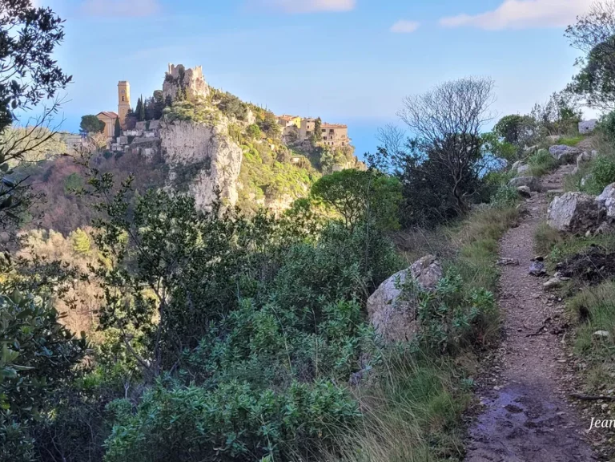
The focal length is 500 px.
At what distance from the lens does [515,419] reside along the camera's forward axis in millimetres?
3281

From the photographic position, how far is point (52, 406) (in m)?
5.73

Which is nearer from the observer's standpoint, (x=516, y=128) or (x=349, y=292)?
(x=349, y=292)

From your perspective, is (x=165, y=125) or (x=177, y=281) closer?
(x=177, y=281)

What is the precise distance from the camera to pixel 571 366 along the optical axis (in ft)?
12.7

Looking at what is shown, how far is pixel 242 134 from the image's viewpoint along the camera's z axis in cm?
5444

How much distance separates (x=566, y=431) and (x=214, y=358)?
3471 millimetres

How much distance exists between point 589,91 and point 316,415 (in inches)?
666

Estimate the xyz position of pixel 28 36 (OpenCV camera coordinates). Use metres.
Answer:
(-2.46, -1.72, 4.55)

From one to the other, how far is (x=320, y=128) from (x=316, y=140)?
4483 millimetres

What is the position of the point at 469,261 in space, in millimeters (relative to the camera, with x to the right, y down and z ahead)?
(2181, 404, 6567)

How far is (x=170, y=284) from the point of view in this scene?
21.9ft

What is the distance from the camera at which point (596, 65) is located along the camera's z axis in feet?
47.6

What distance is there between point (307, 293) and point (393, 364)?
92.7 inches

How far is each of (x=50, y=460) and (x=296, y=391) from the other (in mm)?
3851

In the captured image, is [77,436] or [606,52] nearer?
[77,436]

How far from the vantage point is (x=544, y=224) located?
7709mm

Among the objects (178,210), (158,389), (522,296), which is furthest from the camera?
(178,210)

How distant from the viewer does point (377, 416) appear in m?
3.39

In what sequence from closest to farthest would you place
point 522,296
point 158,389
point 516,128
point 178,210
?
point 158,389
point 522,296
point 178,210
point 516,128

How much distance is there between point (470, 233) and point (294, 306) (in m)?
4.05

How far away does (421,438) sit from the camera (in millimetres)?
3075

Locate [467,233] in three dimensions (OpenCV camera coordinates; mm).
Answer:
(2816, 49, 8607)
